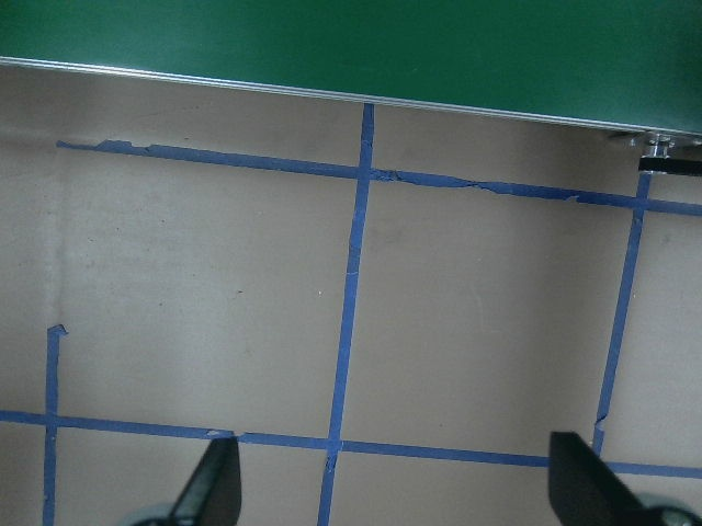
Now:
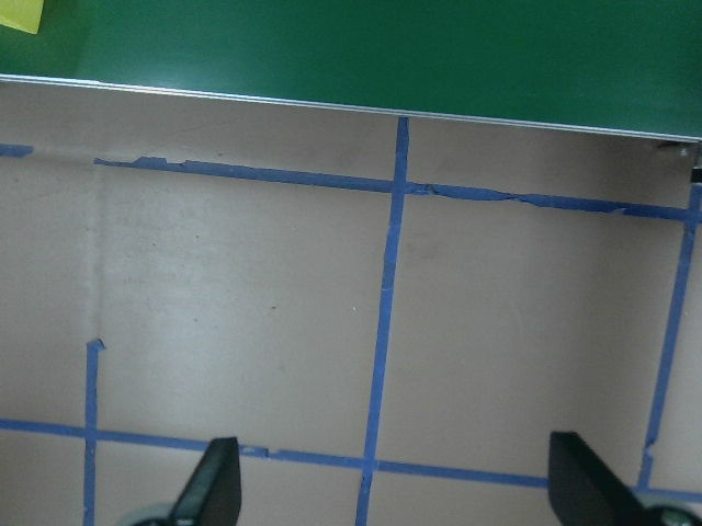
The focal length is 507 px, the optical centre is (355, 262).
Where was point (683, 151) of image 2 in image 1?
[632, 141]
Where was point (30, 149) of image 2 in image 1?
out of view
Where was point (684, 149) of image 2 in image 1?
[633, 139]
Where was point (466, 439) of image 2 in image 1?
[429, 419]
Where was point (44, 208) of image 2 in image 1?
[3, 191]
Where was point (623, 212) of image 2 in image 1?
[576, 199]
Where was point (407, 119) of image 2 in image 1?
[372, 107]
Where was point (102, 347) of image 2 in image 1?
[64, 333]
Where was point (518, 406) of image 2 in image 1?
[478, 386]
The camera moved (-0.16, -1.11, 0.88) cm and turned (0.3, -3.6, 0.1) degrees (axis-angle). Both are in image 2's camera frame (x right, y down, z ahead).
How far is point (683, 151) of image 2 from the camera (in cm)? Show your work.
Match in image 1: (632, 141)
Lens distortion: small
Corrected for the turn = (632, 141) rotated by (-0.3, 3.6, -0.1) degrees = (674, 139)
Disparity in y = 139 − 151 = -12 px
Pixels from centre = 139 − 262 = -123 px
Depth = (focal length × move down − pixels from centre × move ahead) / disparity = (507 × (-1.11) − (-123) × 0.88) / (-12) = (-562.77 − (-108.24)) / (-12) = -454.53 / (-12) = 37.9 cm
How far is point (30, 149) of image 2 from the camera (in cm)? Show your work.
Match in image 1: out of view, so can't triangulate
Depth ≈ 41.8 cm
